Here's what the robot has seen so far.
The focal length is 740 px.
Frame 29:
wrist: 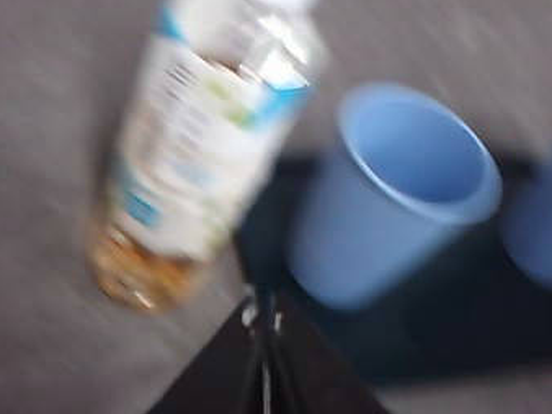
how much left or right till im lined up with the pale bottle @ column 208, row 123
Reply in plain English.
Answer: 2.3 cm left, more or less.
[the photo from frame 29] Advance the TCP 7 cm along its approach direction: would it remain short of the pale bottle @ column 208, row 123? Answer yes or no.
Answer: Yes
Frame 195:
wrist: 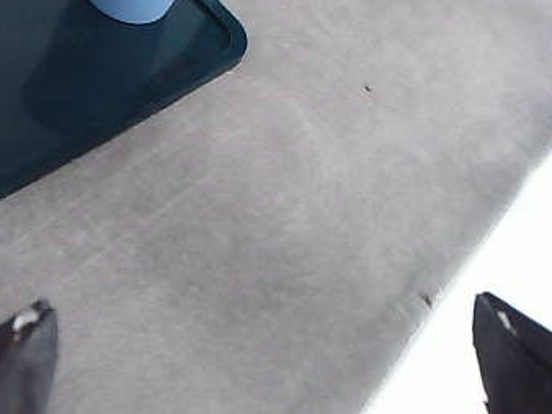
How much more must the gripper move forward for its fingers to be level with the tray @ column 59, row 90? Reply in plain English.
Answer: Close to 28.5 cm.
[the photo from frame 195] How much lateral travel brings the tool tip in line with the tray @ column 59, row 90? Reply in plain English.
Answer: 11.5 cm left, roughly.
